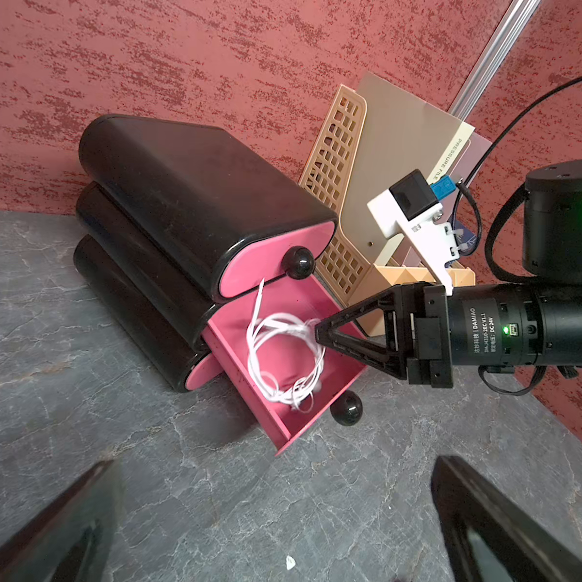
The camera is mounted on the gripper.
**Question:** How far must the end effector move forward until its tips are level with the round black knob at (296, 259)?
**Answer:** Roughly 0.215 m ahead of the tips.

**Question:** Is the target, the round black knob at (296, 259), left or right of where the fingers are?
**Answer:** The round black knob at (296, 259)? right.

